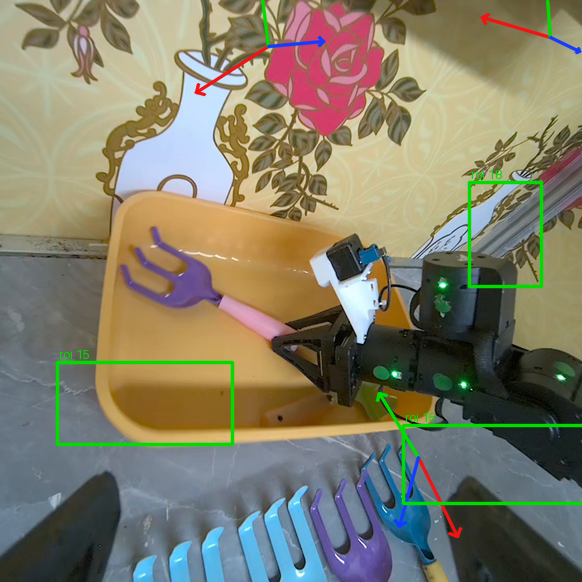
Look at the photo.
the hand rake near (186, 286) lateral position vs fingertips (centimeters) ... 10 left
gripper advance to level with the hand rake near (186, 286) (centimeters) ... 29
